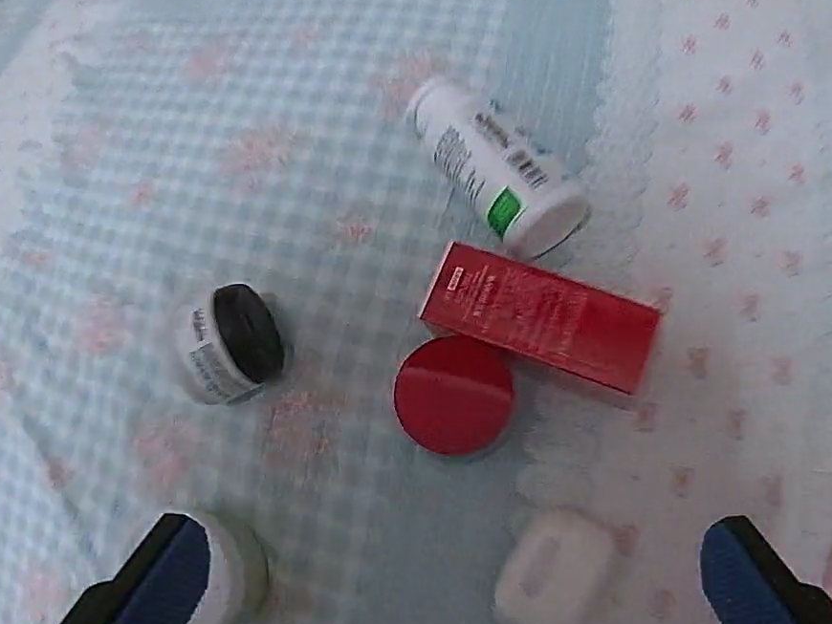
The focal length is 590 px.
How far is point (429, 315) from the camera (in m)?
0.267
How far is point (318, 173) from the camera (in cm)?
33.3
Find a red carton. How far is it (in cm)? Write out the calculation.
Pixel: (532, 312)
Edge pixels: (434, 279), (649, 354)
Size in the image = √((649 − 434)² + (354 − 279)²) = 228 px
Real size ≈ 10.3 cm
Distance from the camera = focal length × real size ÷ size in the image = 590 × 10.3 ÷ 228 = 26.7 cm
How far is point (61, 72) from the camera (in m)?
0.413
